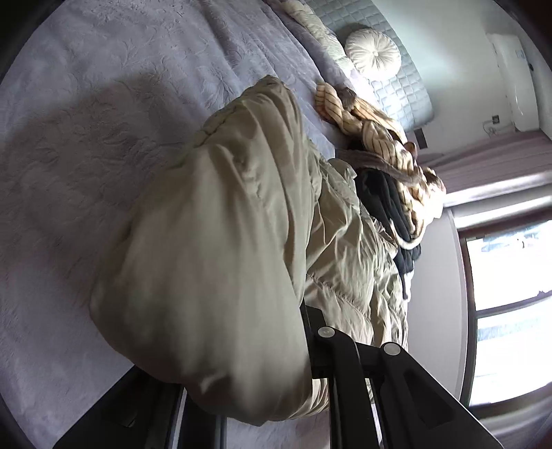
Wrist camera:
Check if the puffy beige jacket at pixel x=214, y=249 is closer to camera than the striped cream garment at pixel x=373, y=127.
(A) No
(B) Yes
B

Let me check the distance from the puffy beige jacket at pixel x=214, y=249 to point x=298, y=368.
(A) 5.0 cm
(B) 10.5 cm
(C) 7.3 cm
A

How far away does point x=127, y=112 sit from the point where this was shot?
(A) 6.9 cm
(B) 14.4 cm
B

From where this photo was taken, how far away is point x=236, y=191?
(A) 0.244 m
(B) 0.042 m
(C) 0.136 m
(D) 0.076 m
D

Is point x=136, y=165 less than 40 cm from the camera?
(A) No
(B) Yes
B

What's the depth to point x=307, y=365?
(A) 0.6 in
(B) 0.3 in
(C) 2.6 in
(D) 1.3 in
C

